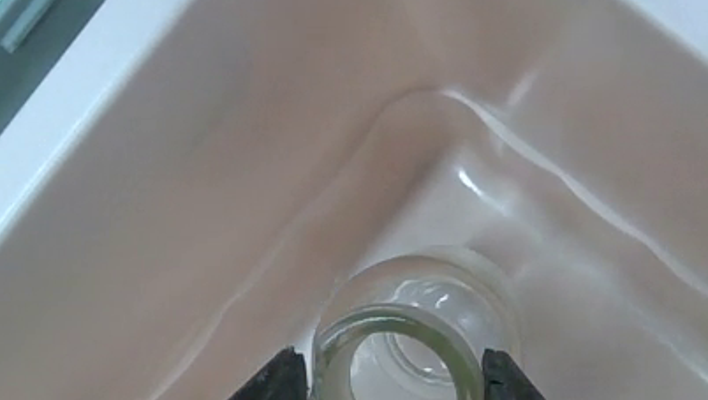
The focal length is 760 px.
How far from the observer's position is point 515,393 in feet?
0.36

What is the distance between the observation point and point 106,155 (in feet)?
0.42

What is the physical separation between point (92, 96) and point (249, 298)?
0.352 feet

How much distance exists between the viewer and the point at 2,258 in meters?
0.12

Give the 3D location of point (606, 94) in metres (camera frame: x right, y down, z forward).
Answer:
(0.050, -0.021, 0.149)

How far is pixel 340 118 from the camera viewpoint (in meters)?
0.18

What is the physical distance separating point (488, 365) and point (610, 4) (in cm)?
6.3

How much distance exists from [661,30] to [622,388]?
0.15 m

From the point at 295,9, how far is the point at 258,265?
0.09m

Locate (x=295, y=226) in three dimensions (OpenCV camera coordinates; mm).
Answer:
(-16, 8, 211)

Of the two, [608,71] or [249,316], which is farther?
[249,316]

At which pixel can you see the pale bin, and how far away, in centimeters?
[673, 80], 12.4 centimeters

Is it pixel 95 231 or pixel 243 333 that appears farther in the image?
pixel 243 333

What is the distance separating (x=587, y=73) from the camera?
147mm

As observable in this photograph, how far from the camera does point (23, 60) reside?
0.475 ft

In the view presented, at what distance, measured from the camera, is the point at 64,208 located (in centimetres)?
12.9

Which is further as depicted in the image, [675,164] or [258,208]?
[258,208]

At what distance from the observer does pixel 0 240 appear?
12.2 centimetres

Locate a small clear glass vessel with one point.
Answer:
(413, 300)
